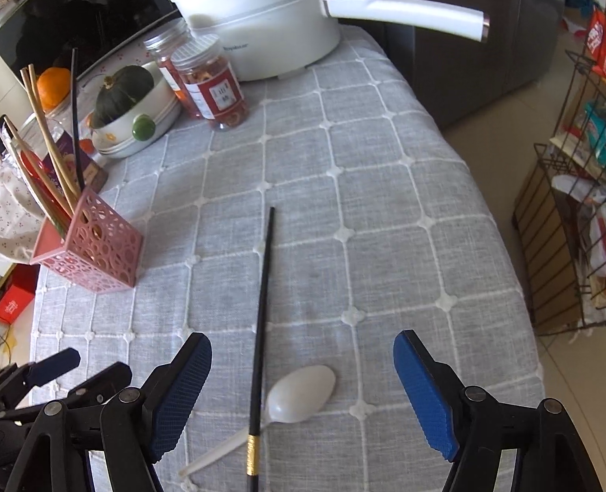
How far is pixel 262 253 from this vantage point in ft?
0.831

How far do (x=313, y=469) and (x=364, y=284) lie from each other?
14.8cm

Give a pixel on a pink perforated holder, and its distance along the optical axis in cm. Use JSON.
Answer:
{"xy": [94, 253], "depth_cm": 22.0}

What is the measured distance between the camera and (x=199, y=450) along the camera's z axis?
0.598 feet

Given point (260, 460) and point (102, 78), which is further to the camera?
point (102, 78)

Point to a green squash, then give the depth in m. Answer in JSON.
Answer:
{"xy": [124, 93], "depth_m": 0.306}

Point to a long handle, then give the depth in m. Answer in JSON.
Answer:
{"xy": [408, 15], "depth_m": 0.250}

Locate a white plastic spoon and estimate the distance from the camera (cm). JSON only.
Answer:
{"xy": [299, 395], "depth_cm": 19.1}

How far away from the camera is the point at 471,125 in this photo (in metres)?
0.637

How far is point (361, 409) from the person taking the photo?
17.6 cm

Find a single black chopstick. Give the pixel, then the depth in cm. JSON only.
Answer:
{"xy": [262, 304], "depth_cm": 22.8}

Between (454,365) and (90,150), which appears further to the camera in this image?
(90,150)

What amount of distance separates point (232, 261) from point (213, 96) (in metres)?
0.196

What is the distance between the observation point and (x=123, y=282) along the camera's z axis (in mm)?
256

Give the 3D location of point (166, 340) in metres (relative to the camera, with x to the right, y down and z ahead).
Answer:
(-0.125, 0.086, 0.235)

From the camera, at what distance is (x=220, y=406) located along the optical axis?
0.652ft

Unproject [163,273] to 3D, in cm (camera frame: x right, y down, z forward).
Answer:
(-14.2, 2.8, 26.9)

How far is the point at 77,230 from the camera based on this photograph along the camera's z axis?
0.652ft

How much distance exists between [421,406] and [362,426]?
11.7cm

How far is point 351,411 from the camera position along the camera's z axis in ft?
0.581

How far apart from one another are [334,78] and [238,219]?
0.240m

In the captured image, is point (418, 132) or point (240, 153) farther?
point (240, 153)

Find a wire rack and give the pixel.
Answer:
(579, 186)
